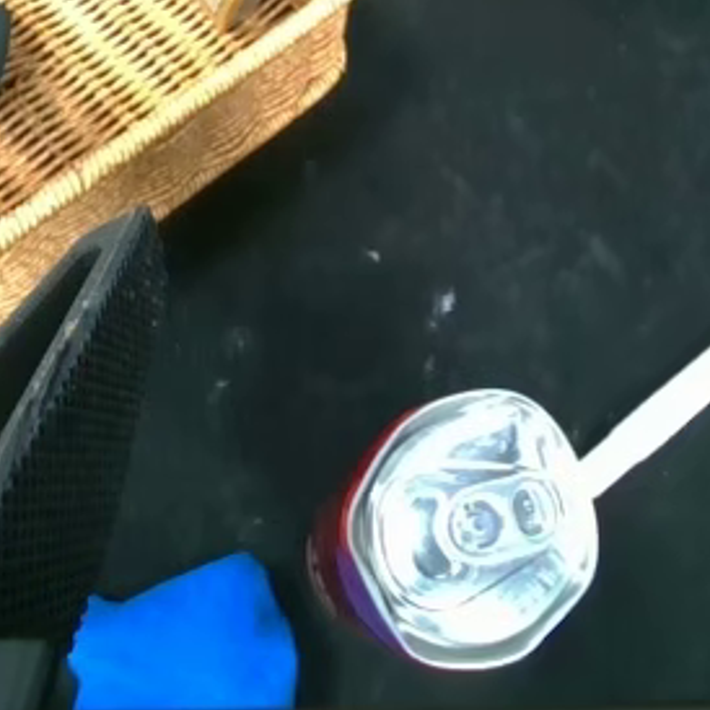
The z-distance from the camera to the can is 169 millimetres.
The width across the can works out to 50 millimetres.
